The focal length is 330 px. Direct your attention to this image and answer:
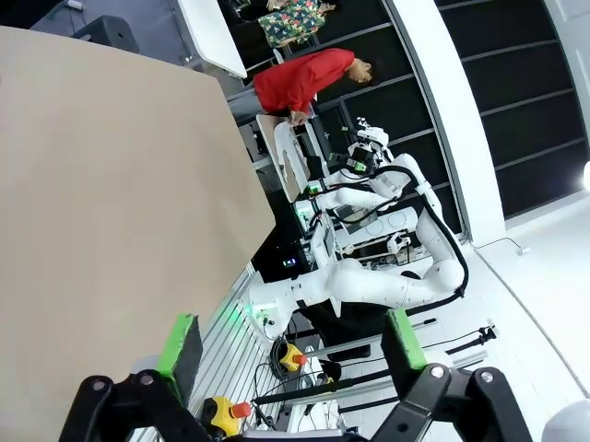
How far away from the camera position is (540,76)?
10.657ft

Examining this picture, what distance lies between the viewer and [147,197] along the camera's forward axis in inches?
22.08

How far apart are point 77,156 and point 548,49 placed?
201.83 inches

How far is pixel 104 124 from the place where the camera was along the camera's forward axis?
0.489 meters

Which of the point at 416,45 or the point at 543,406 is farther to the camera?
the point at 416,45

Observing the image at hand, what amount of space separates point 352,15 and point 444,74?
1.399 meters

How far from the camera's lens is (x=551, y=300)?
2.422 metres

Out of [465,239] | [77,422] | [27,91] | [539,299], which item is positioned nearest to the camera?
[77,422]

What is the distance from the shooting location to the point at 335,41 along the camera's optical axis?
150.74 inches

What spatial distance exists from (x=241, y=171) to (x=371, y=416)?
6.847ft

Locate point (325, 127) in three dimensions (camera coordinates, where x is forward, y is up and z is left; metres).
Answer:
(4.365, 1.331, -0.423)

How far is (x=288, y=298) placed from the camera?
3.604 ft

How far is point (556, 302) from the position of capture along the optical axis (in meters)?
2.363

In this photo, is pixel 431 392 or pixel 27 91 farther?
pixel 27 91

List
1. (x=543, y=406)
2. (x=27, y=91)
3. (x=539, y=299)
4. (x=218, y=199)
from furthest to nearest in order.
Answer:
(x=539, y=299)
(x=543, y=406)
(x=218, y=199)
(x=27, y=91)

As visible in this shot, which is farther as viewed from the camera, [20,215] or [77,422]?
[20,215]

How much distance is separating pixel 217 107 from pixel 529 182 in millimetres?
4382

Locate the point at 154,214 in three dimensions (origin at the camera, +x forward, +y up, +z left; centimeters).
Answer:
(56.8, 2.2, 25.2)

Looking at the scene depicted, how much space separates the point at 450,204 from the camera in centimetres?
417.5

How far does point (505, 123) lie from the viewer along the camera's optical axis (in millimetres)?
3569

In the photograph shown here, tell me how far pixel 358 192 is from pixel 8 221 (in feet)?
6.912

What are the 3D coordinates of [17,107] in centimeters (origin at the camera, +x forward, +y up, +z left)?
(31.2, 15.8, 36.6)

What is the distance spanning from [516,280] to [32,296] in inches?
148.60
